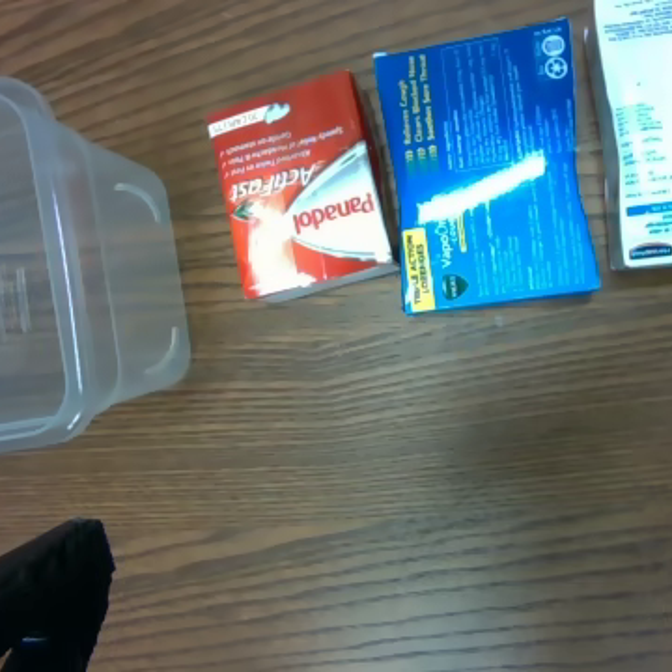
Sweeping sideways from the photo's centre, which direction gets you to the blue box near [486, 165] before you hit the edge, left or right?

right

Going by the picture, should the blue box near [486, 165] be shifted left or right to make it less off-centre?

left

